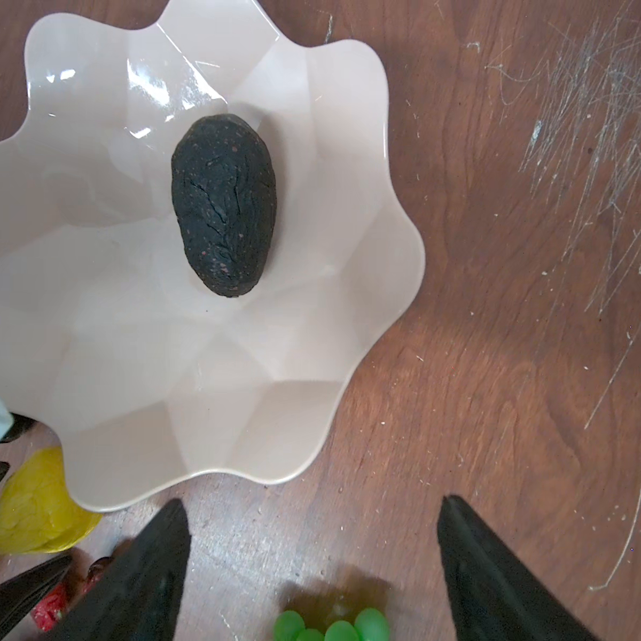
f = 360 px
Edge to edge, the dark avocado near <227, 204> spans 5.3cm.
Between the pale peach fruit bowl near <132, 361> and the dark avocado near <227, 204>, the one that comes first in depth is the dark avocado.
